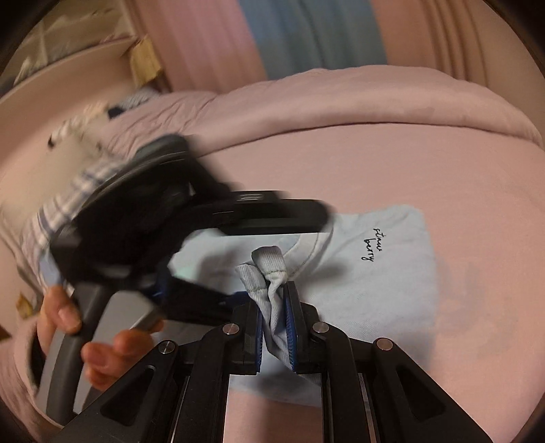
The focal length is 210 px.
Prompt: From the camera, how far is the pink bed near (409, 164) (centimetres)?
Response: About 25.7 cm.

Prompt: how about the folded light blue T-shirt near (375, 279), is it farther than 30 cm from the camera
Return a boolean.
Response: False

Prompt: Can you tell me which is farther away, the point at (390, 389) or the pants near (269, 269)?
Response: The pants near (269, 269).

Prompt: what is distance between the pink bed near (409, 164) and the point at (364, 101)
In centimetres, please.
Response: About 22.9 cm.

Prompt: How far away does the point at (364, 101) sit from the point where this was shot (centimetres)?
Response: About 37.6 cm.

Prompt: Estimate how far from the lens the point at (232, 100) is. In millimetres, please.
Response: About 895 mm.

